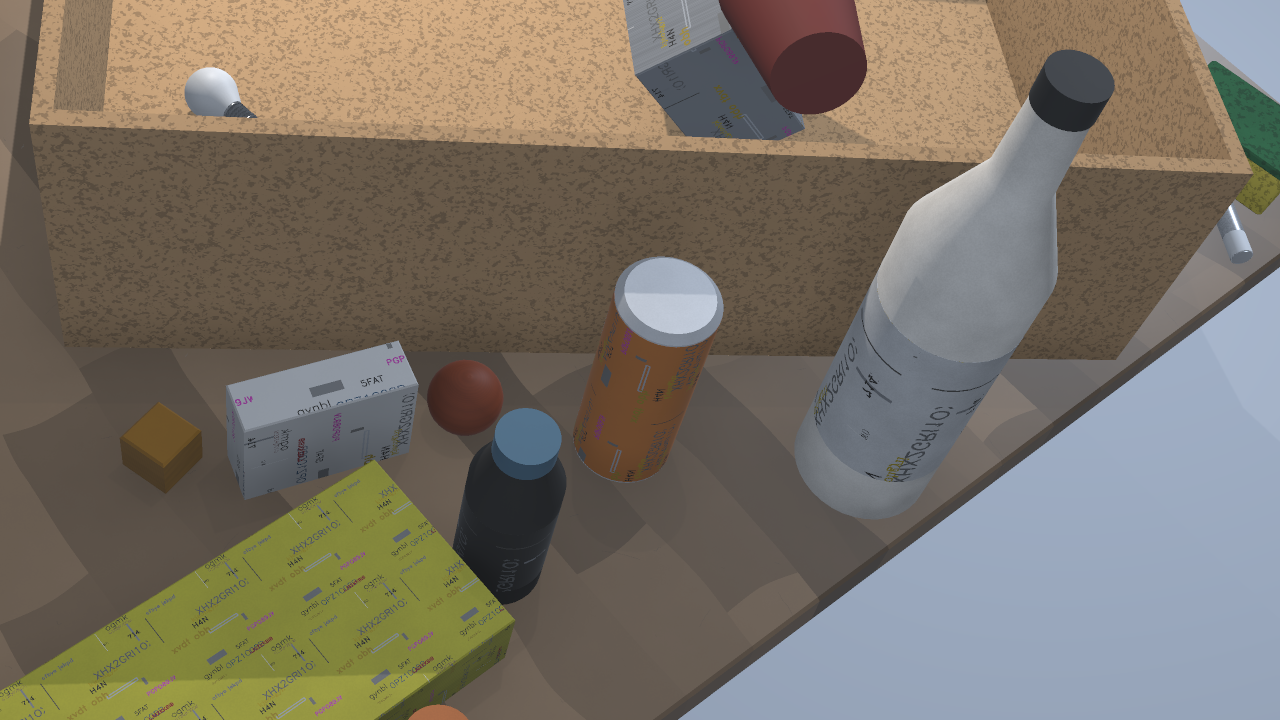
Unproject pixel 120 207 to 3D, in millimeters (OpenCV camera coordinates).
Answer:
(-244, -72, 771)

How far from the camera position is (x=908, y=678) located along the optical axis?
6.096ft

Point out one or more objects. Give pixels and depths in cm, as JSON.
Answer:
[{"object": "can", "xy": [646, 367], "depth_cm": 78.4}, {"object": "bottle", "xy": [948, 306], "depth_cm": 74.2}]

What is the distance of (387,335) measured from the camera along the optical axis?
0.881 m

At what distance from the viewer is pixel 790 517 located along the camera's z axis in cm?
88.1

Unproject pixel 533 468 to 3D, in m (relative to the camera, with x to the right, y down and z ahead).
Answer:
(-0.047, 0.048, 0.728)

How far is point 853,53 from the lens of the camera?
0.837m

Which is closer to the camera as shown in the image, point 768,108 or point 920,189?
point 920,189

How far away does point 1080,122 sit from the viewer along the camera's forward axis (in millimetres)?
671

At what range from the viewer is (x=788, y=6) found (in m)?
0.840

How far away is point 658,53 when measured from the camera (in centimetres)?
93.3

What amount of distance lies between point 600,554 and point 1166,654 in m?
1.293

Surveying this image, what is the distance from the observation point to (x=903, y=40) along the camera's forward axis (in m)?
1.112

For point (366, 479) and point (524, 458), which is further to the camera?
point (366, 479)

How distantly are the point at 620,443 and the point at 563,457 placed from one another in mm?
49

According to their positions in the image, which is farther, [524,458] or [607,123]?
[607,123]

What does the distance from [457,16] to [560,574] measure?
15.58 inches

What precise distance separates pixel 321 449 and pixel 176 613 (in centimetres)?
11.6
